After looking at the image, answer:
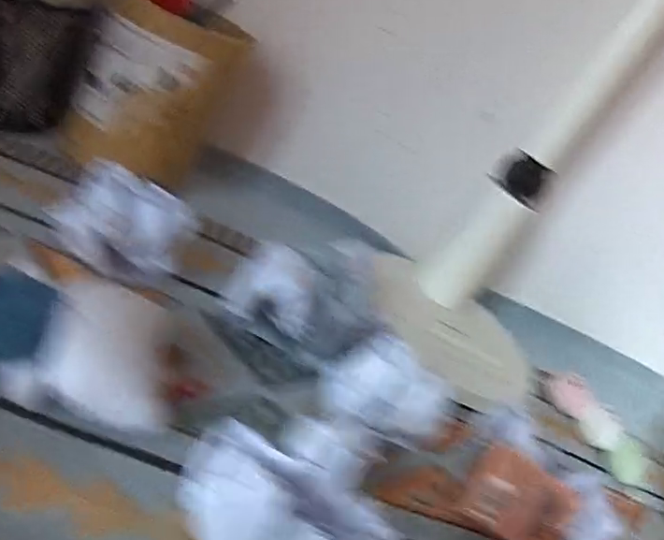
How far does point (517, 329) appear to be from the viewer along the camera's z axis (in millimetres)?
499

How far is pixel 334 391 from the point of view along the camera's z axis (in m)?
0.262

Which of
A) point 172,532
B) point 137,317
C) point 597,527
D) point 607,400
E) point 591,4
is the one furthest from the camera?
point 607,400

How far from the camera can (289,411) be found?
0.262 m

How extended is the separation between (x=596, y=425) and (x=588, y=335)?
149mm

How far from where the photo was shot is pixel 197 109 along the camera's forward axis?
343mm

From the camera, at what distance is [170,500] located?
18.6 cm

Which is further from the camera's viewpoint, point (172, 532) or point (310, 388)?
point (310, 388)

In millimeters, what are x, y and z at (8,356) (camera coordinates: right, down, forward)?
(-109, 24, 171)

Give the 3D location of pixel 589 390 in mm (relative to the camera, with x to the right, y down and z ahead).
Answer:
(210, 90, 426)

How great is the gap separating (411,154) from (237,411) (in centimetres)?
28.0

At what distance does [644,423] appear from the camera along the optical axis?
0.527 metres

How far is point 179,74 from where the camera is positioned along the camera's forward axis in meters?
0.320

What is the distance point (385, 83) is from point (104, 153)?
0.697 ft

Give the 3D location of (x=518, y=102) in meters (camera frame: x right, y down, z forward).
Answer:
(0.146, -0.139, 0.431)

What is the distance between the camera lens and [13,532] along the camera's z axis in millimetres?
142

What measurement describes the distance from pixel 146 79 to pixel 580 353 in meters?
0.452

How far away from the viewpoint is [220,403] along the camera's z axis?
0.242m

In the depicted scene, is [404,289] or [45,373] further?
[404,289]

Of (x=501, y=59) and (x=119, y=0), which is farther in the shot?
(x=501, y=59)

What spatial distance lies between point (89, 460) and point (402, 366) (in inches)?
5.70

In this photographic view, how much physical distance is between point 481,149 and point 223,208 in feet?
0.684

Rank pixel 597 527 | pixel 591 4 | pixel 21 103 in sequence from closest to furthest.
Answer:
pixel 597 527
pixel 21 103
pixel 591 4
